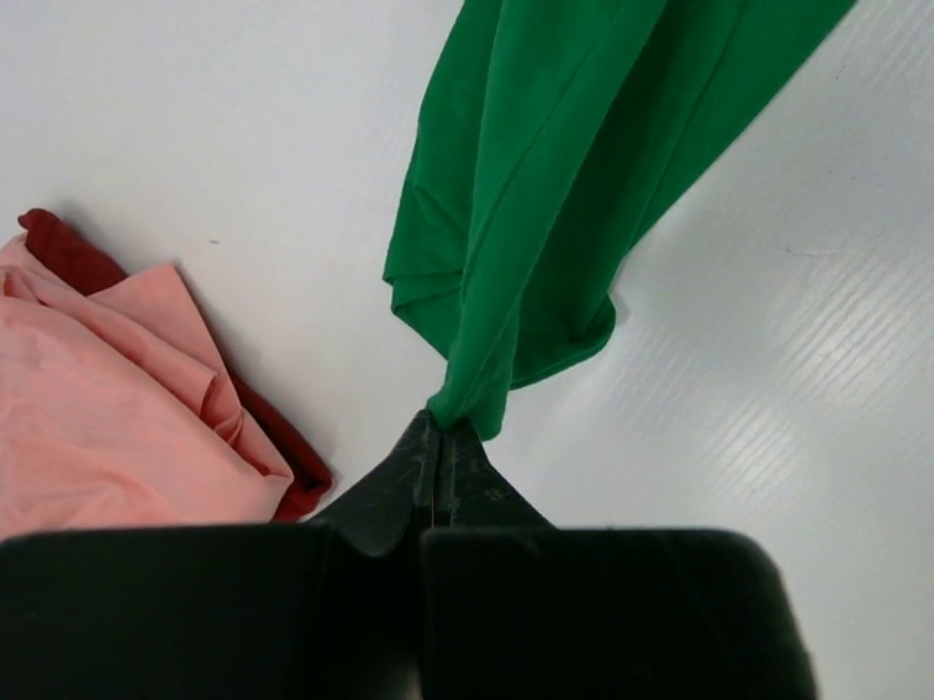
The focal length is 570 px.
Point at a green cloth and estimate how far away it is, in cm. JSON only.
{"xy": [556, 86], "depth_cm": 21.2}
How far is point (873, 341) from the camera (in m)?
0.224
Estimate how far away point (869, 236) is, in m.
0.215
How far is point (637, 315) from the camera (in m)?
0.257
